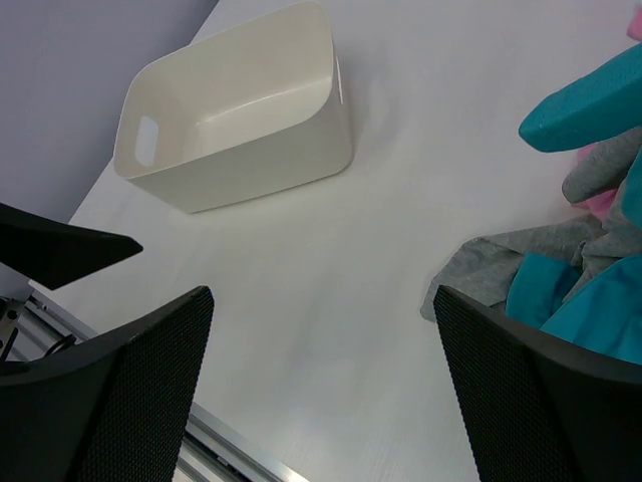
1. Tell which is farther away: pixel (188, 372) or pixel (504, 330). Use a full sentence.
Between pixel (188, 372) and pixel (504, 330), the one lying at greater depth is pixel (188, 372).
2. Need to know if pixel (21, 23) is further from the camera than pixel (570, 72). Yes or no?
yes
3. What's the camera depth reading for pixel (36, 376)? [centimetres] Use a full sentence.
As far as I can tell, pixel (36, 376) is 7.1cm from the camera.
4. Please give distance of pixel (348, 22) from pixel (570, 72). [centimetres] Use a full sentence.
The vector from pixel (348, 22) to pixel (570, 72) has a length of 34.0cm.
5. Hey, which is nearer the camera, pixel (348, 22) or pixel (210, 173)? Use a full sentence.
Of pixel (348, 22) and pixel (210, 173), the shallower in depth is pixel (210, 173).
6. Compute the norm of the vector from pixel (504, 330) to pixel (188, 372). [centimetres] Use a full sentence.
The Euclidean distance from pixel (504, 330) to pixel (188, 372) measures 9.5cm.
